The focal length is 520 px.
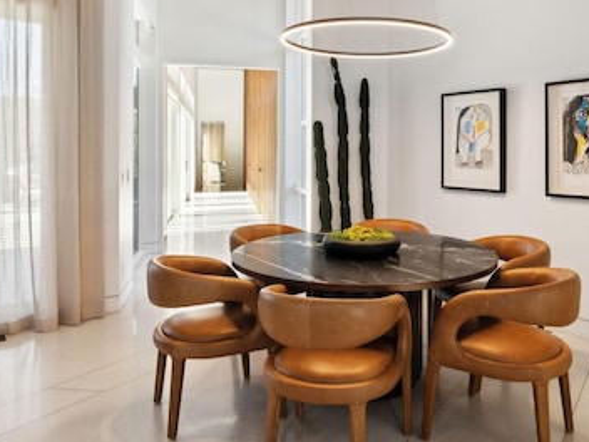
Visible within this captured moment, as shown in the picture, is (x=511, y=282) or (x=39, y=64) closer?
(x=511, y=282)

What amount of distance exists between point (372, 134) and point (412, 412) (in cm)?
346

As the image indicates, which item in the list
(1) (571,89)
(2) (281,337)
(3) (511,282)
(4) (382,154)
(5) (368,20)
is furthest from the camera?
(4) (382,154)

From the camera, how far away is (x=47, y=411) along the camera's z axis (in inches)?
115

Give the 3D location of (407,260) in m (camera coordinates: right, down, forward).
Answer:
(0.60, 0.20, 2.68)

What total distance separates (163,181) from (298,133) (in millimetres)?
2070

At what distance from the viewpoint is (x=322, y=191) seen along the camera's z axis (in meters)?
5.34

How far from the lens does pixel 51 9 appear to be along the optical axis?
395cm

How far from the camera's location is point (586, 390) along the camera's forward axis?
2821 millimetres

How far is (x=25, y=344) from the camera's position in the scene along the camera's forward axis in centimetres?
393

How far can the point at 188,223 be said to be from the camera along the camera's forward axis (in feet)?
31.6

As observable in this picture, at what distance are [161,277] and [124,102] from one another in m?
2.75

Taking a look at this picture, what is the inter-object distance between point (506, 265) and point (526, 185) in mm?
1379

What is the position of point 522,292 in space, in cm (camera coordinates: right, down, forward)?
(96, 30, 209)

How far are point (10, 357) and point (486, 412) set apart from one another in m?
3.01

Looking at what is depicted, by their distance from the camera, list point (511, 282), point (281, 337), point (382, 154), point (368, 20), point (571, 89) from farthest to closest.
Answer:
point (382, 154) > point (571, 89) > point (368, 20) > point (511, 282) > point (281, 337)

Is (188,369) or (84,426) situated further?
(188,369)

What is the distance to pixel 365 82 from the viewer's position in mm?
5328

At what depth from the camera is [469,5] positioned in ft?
14.3

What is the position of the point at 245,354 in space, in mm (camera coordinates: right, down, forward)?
(-248, 704, 2877)

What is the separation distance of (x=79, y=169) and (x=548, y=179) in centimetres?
364

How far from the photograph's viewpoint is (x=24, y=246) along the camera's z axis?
4.04 metres
